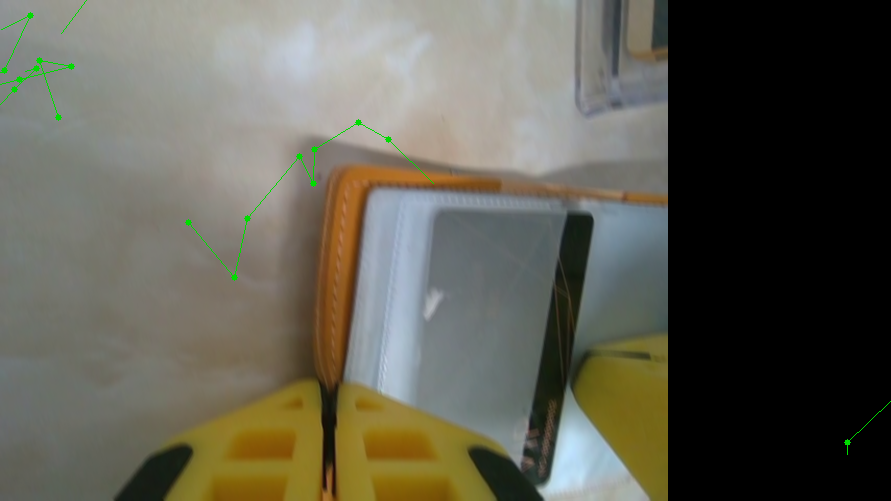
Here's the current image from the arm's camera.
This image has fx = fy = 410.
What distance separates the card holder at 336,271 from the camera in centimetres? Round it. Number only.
9

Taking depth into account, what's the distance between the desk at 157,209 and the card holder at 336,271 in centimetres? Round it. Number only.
4

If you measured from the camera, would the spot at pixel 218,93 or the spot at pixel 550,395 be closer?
spot at pixel 218,93

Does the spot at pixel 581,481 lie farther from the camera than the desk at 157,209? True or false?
True.

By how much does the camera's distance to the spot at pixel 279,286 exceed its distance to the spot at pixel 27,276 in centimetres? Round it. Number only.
2

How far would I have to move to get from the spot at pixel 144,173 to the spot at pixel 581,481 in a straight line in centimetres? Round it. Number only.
16

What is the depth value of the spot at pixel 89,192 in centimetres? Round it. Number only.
7

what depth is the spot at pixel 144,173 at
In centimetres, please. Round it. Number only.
7

